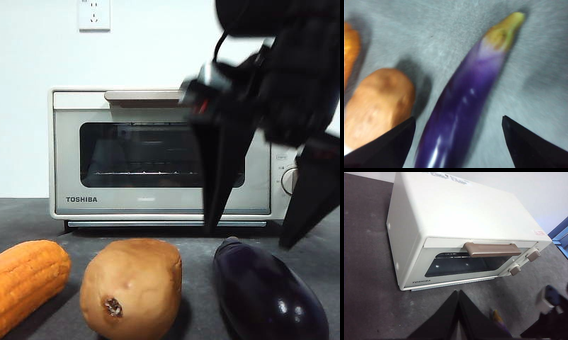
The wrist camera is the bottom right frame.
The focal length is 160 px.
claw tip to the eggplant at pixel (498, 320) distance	337 millimeters
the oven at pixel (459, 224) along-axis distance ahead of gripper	171 millimeters
